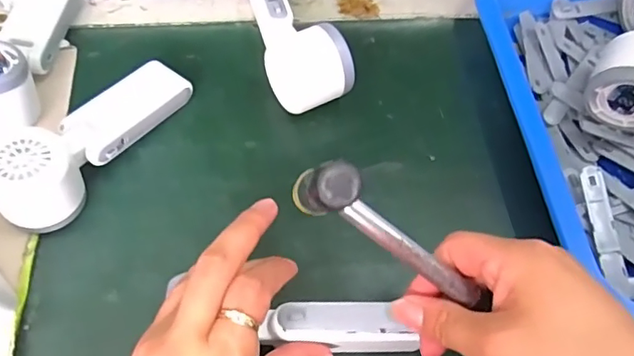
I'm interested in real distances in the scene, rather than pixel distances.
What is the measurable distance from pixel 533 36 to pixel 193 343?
388 millimetres

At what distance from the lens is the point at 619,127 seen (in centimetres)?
41.3

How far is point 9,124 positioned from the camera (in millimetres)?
379

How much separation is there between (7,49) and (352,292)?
314 mm

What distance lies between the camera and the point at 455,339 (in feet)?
0.87

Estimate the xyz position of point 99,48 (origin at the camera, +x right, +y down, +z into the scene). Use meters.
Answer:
(-0.192, -0.113, 0.450)

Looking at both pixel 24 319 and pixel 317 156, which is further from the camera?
pixel 317 156

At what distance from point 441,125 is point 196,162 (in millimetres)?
201

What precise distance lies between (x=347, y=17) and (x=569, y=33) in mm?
196

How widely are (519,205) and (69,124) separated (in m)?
0.34

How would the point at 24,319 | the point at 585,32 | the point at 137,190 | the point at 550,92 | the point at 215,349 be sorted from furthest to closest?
the point at 585,32, the point at 550,92, the point at 137,190, the point at 24,319, the point at 215,349

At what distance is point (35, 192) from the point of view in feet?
1.08

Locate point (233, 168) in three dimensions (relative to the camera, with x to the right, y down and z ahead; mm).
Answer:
(-67, -7, 403)

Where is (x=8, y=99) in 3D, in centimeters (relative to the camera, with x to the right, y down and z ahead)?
(-23.0, -5.8, 37.4)

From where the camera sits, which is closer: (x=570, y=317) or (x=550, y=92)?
(x=570, y=317)

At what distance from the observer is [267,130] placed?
42.2 centimetres

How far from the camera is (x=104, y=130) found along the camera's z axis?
1.240 feet

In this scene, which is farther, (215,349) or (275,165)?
(275,165)

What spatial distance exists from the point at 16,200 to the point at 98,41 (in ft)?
0.60

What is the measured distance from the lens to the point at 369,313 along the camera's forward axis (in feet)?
0.99

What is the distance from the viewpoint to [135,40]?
0.46 metres

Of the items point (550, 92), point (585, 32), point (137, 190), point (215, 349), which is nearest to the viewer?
point (215, 349)

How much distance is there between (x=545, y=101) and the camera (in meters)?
0.43
